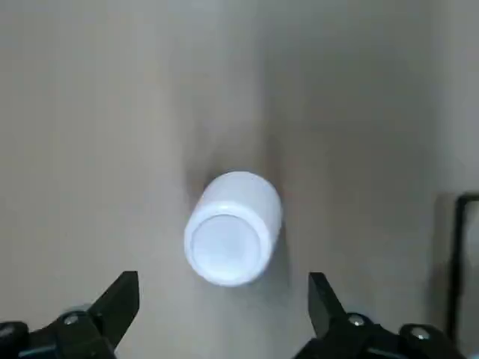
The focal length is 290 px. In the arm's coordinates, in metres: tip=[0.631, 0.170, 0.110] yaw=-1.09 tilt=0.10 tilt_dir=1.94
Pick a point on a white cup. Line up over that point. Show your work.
White cup: at (232, 231)
Where the gripper would land: (232, 259)
Offset right in the image: about 0.000 m
Offset up in the image: about 0.018 m
Image right, in the arm's axes = (cos(yaw), sin(yaw)) = (cos(-1.09), sin(-1.09)) = (0.462, -0.887)
Image up, in the arm's axes = (-sin(yaw), cos(yaw)) = (0.887, 0.462)
Move = offset right * image right + offset up * image up = 0.000 * (0.462, -0.887) + 0.018 * (0.887, 0.462) = (0.016, 0.008) m
Goal = tip + move = (0.631, 0.170) + (0.016, 0.008) = (0.647, 0.178) m
Distance to move = sqrt(0.016^2 + 0.008^2) = 0.018 m
Lined up already (within 0.02 m)? 0.018 < 0.02, so yes
